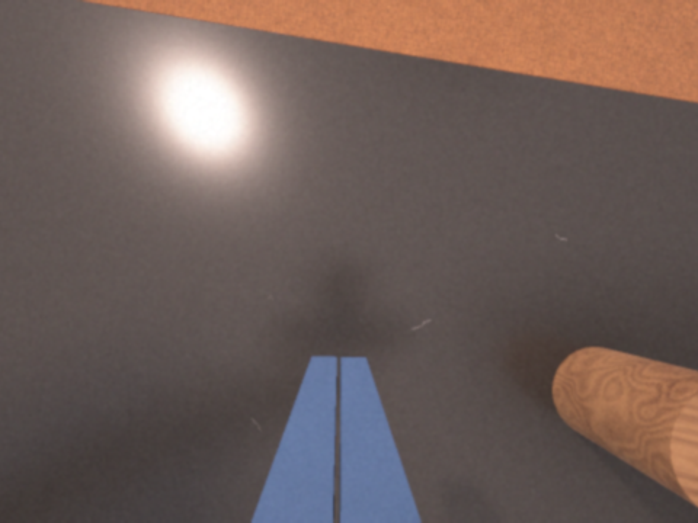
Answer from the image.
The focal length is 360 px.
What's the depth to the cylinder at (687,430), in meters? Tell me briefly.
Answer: From where the picture was taken, the cylinder at (687,430) is about 0.126 meters away.
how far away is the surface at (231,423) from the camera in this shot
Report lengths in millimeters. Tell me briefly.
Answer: Looking through the camera, the surface at (231,423) is about 189 millimeters away.
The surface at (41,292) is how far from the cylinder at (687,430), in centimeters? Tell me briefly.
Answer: Straight-line distance, the cylinder at (687,430) to the surface at (41,292): 28.9 centimeters.
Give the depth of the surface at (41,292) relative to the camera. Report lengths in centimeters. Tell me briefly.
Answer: The z-distance from the camera to the surface at (41,292) is 19.0 centimeters.
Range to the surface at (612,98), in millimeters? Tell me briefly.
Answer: The range from the camera to the surface at (612,98) is 205 millimeters.
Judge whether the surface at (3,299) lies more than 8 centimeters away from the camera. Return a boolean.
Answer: True
